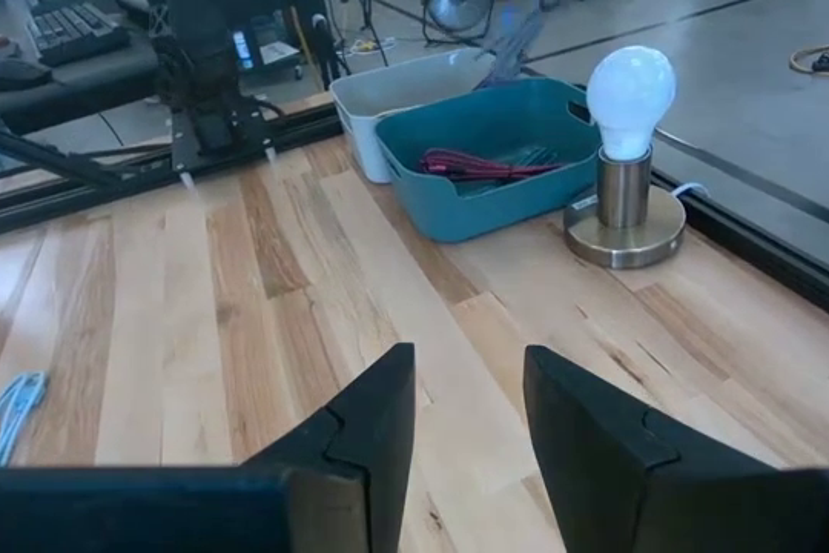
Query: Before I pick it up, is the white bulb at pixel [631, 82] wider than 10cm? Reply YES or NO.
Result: NO
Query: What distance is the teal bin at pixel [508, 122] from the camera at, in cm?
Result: 53.5
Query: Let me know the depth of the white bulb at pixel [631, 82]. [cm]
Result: 33.2
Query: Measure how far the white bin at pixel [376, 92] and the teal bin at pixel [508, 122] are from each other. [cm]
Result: 17.7
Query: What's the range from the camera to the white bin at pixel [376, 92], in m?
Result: 0.610
